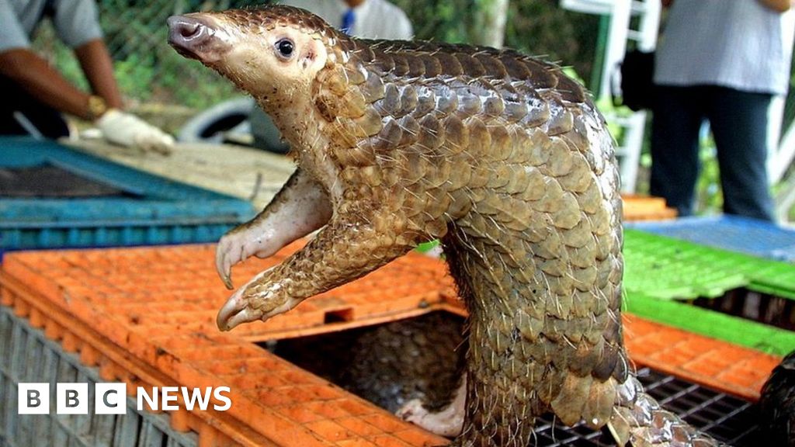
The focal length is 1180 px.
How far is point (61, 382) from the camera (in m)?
1.467
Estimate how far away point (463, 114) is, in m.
1.150
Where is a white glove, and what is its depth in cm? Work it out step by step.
Position in the image: (133, 132)
Edges: (98, 119), (172, 147)
Span in the image = √((172 − 98)² + (147 − 119)²) = 79 px
Physical span ≈ 18.0 cm
Distance = focal length × physical span ÷ span in the image = 1180 × 18.0 ÷ 79 = 268.9 cm
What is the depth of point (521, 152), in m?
1.146
